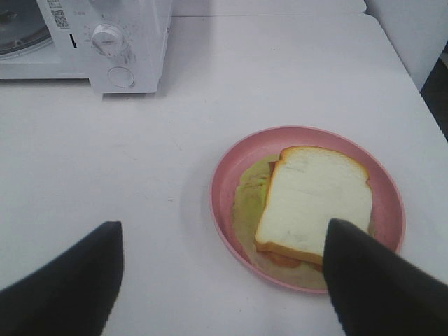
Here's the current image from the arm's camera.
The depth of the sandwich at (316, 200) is 35.8 cm.
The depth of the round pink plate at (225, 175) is 41.8 cm.
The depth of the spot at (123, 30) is 43.6 cm.
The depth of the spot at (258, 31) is 64.9 cm.
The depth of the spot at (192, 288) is 35.1 cm.
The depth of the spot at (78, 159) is 45.8 cm.
